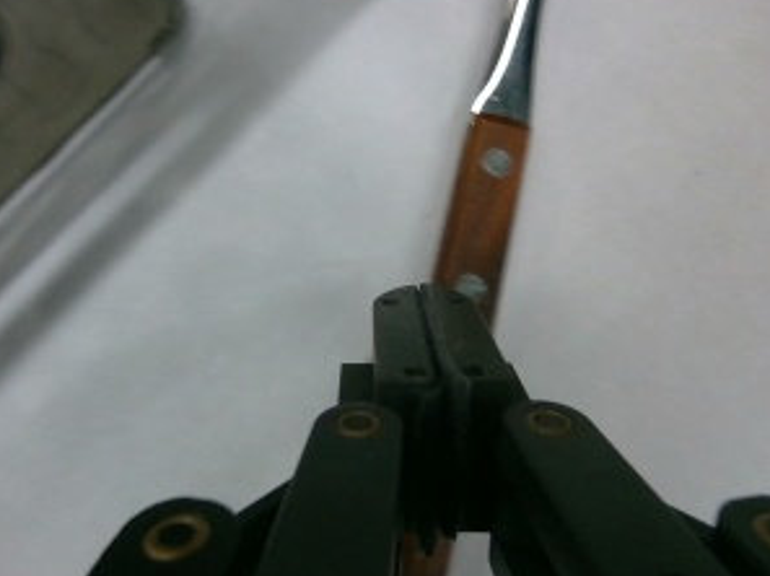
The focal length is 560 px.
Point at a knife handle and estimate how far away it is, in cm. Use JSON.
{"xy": [493, 156], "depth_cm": 12.1}
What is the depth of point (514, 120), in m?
0.12
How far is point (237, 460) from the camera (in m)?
0.12
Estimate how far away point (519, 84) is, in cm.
12.6
